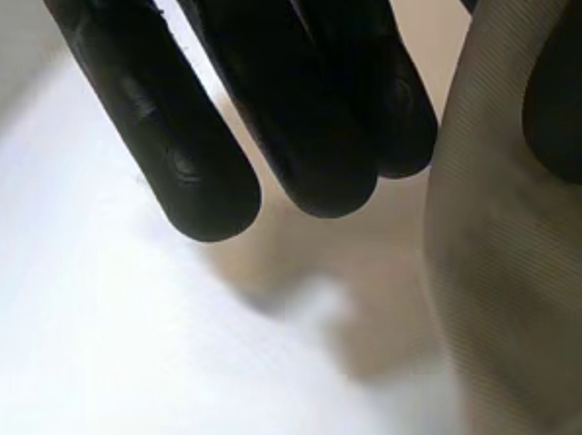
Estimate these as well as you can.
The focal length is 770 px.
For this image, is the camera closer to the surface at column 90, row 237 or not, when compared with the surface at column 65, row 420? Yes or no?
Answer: no
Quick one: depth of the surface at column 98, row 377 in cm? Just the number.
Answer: 49.8
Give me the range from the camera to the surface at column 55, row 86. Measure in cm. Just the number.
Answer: 71.5
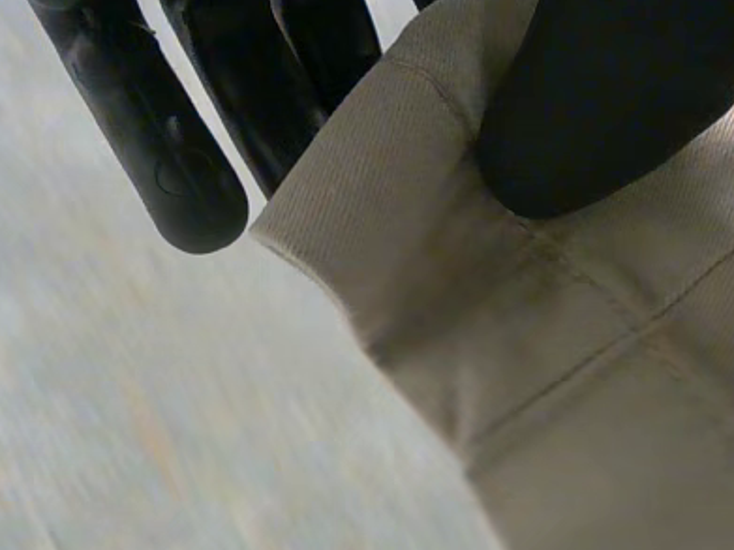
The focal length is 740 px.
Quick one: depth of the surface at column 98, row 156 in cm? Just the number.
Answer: 74.1
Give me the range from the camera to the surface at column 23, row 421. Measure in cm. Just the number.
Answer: 68.5
